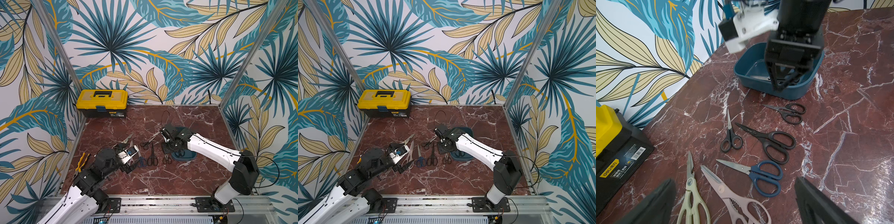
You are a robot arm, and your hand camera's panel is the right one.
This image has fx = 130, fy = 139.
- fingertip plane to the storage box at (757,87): 0.321 metres
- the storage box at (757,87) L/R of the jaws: right
